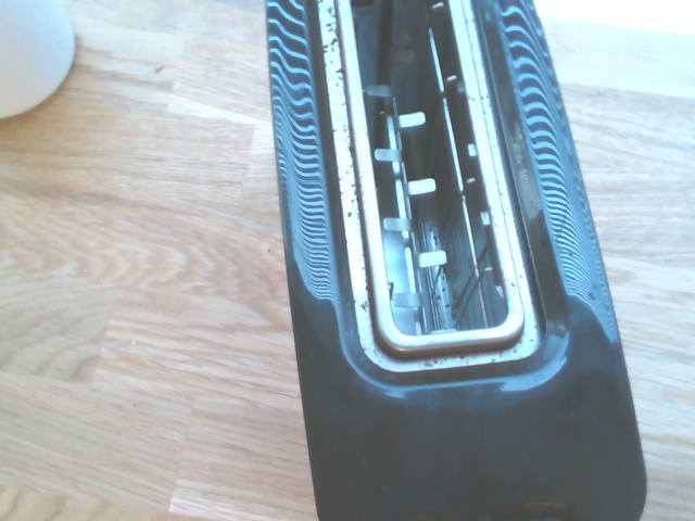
Point to a white cup, then give the depth in cm. <27, 49>, 31.4 centimeters
What's the depth of the point at <342, 153> in this frame? 16.8 centimeters.
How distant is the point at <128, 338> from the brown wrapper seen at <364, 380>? I can't answer that: there isn't a brown wrapper in the photo.
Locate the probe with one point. There isn't a probe in this view.
